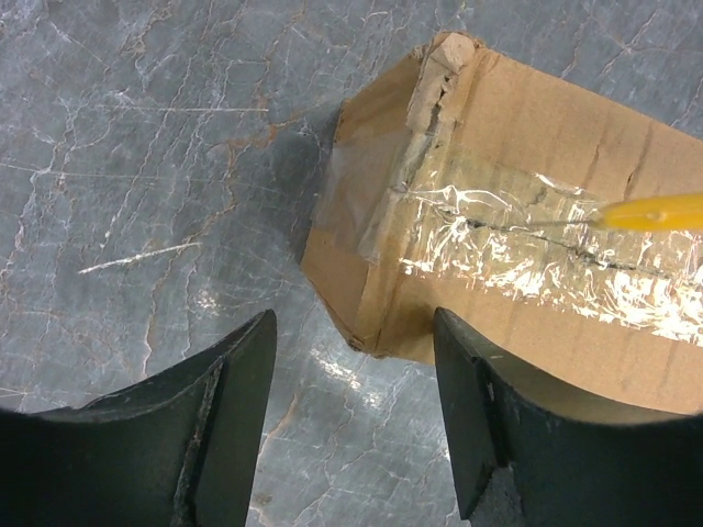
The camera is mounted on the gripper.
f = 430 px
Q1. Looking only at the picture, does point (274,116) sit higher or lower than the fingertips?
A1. Higher

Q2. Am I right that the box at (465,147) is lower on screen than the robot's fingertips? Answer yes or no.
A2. No

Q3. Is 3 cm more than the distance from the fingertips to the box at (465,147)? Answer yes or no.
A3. No

